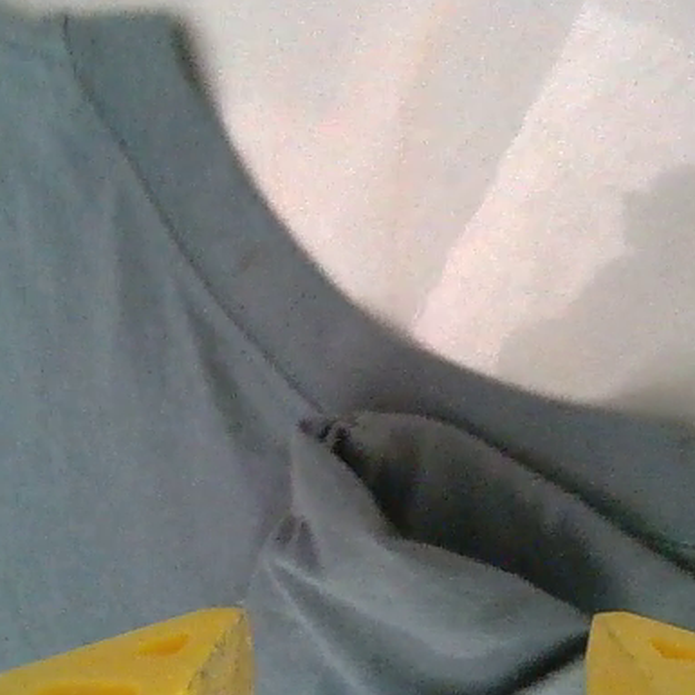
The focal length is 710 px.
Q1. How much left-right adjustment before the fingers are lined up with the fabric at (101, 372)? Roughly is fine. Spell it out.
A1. Left nine centimetres

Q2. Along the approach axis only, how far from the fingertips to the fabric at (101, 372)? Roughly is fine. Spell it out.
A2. Eleven centimetres

